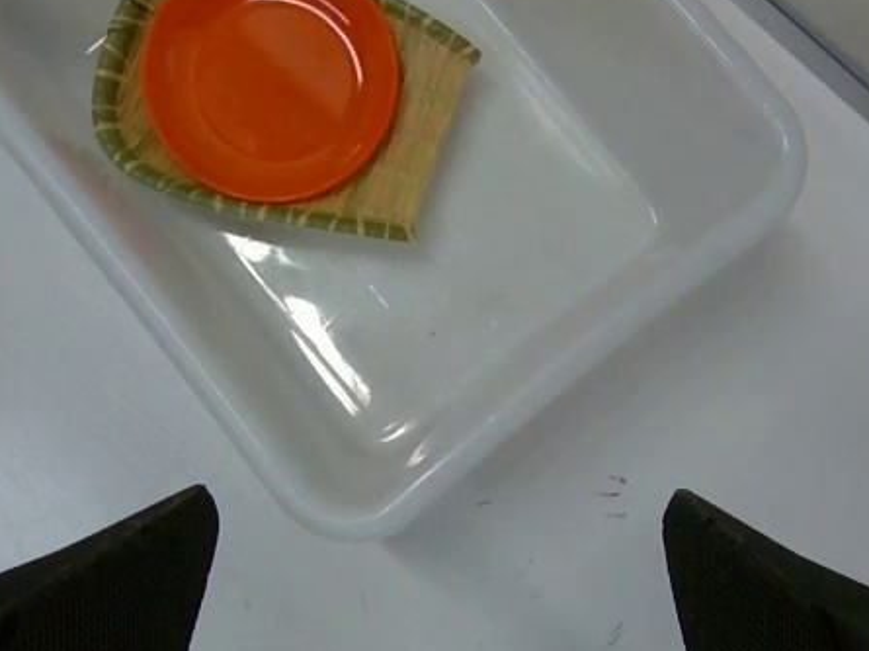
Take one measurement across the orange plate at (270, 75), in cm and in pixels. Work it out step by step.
Actual size ≈ 15.3 cm
Edge pixels: (143, 75), (401, 75)
Size in pixels = 401 - 143 = 258 px
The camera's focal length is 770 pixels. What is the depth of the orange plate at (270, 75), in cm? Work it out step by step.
Distance from the camera = focal length · actual size / size in pixels = 770 · 15.3 / 258 = 45.7 cm
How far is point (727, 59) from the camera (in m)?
0.37
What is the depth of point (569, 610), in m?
0.48
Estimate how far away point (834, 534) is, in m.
0.49
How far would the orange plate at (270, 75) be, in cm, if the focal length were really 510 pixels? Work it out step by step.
Distance from the camera = focal length · actual size / size in pixels = 510 · 15.3 / 258 = 30.2 cm
